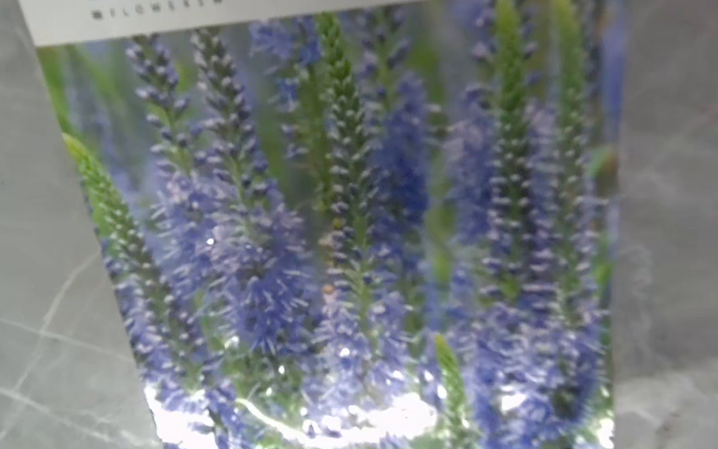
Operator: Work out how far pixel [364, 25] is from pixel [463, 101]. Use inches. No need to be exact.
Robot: 1 in
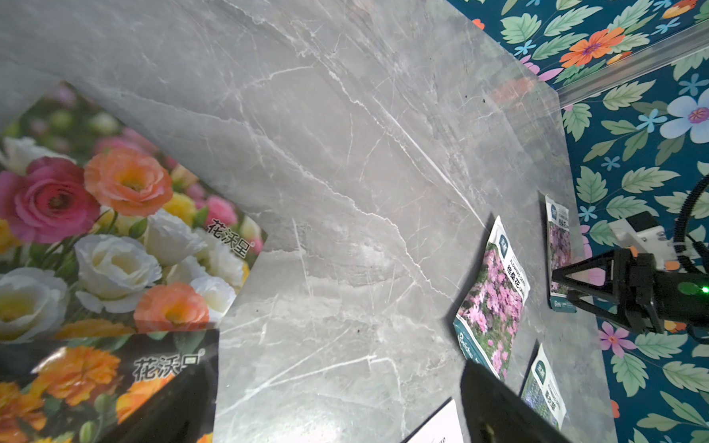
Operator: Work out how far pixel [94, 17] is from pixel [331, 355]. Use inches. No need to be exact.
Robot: 9 in
